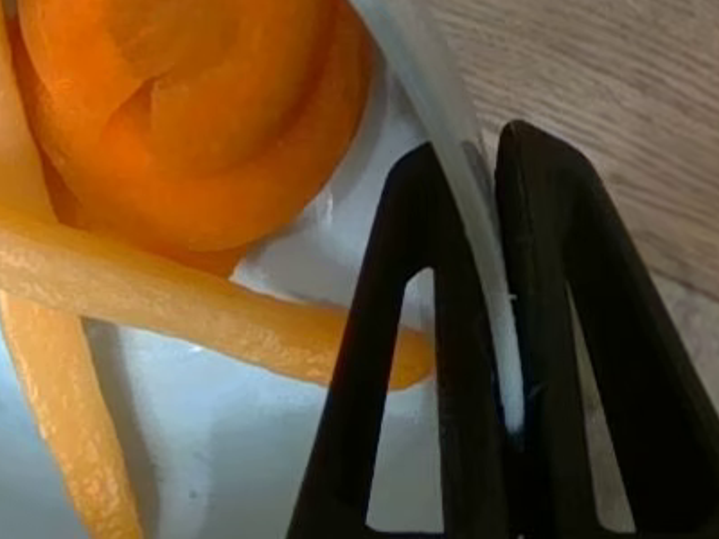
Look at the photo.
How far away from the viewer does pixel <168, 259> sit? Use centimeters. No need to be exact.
Roughly 13 centimeters
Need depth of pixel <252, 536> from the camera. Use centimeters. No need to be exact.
Roughly 16 centimeters
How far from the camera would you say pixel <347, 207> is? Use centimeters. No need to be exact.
Roughly 14 centimeters
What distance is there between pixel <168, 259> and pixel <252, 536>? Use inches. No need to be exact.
Roughly 2 inches
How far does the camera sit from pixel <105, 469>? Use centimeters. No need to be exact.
Roughly 14 centimeters
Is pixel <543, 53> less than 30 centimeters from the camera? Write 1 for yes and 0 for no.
0
